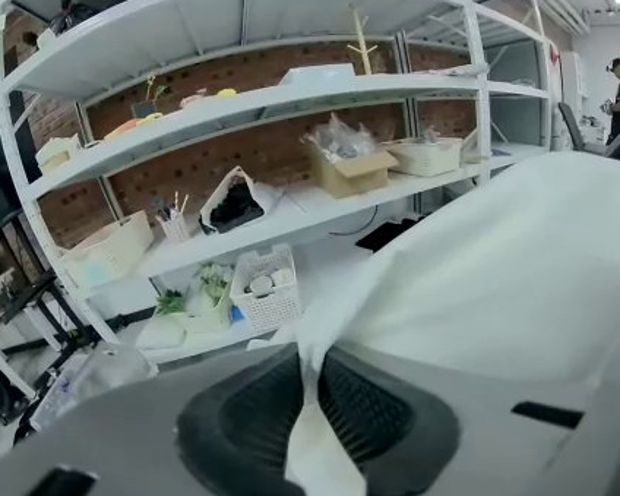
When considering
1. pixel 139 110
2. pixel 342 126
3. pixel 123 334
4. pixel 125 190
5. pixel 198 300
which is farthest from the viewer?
pixel 123 334

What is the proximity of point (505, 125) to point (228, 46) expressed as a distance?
7.196 ft

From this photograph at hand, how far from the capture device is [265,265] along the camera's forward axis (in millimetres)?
1050

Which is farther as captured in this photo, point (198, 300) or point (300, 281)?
point (300, 281)

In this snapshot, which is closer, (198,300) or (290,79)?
(290,79)

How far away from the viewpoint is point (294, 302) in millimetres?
824

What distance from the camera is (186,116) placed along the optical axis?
1.709 ft

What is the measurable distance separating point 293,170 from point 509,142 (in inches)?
73.54

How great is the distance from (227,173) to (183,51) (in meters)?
0.690

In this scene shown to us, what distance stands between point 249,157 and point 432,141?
99.4 centimetres

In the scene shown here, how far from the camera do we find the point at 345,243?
53.55 inches

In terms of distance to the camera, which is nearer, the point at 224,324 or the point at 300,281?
the point at 224,324

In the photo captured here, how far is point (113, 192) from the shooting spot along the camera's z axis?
98.7 centimetres

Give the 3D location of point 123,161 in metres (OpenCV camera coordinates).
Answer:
(-0.864, -0.391, 0.800)

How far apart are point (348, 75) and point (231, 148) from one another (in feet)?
2.554

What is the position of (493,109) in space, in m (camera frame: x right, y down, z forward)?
(1.625, -1.216, 1.397)

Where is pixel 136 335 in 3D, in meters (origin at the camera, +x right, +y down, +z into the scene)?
(-1.178, 0.609, 1.233)

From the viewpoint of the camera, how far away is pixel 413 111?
127.0cm

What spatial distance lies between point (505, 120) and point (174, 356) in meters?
2.820

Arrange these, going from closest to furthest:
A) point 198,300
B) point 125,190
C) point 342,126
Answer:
point 342,126 → point 198,300 → point 125,190

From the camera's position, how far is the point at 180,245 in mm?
745

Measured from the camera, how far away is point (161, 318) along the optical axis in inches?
36.98

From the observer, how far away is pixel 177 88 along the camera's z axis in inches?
36.17
